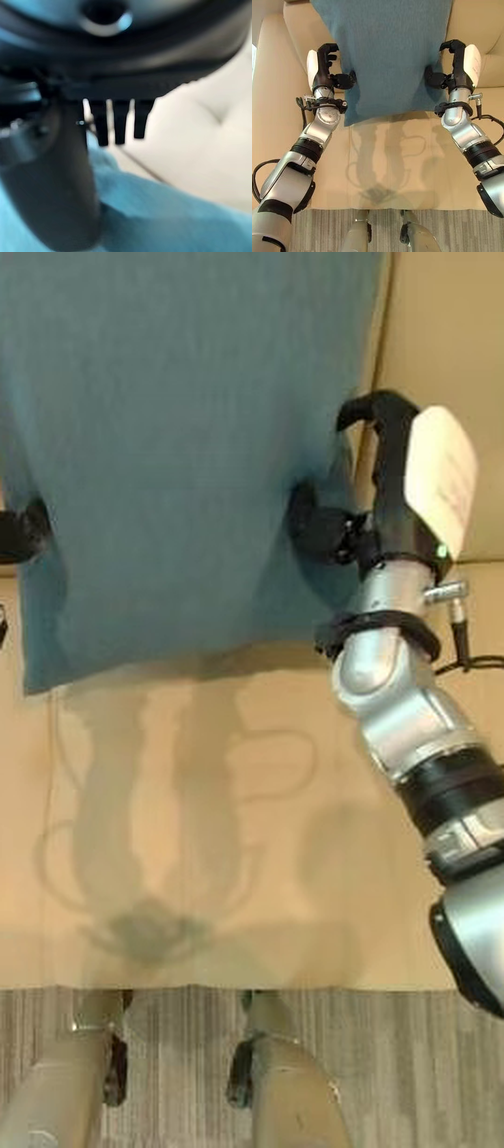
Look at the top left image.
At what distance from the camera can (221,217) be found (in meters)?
0.096

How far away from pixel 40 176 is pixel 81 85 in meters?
0.040

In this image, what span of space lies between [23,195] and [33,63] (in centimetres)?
5.3

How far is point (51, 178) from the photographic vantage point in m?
0.064

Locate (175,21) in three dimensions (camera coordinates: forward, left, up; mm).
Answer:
(45, -14, 29)

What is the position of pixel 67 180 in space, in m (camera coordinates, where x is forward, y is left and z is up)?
(0.069, 0.026, -0.025)

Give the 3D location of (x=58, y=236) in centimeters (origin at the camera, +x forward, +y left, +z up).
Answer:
(8.3, 3.7, -6.1)

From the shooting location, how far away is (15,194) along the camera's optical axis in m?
0.063

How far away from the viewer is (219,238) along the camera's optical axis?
92 mm

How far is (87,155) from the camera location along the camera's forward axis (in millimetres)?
78

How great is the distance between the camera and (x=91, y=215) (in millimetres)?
86

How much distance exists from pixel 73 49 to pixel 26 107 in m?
0.030

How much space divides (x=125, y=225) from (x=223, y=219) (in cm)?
5.9

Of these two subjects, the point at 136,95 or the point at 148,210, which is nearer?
the point at 136,95

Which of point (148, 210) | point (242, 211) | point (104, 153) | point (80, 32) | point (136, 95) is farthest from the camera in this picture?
point (242, 211)

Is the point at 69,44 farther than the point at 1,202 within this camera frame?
No

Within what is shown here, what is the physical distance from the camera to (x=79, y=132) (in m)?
0.071

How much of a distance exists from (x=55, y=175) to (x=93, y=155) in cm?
6.9

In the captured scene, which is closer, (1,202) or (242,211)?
(1,202)

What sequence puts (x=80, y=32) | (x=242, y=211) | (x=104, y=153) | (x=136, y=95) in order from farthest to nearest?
(x=242, y=211)
(x=104, y=153)
(x=136, y=95)
(x=80, y=32)

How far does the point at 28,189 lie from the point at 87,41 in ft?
0.200

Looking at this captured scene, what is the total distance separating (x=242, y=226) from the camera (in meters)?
0.096

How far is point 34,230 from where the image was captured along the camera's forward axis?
0.077m
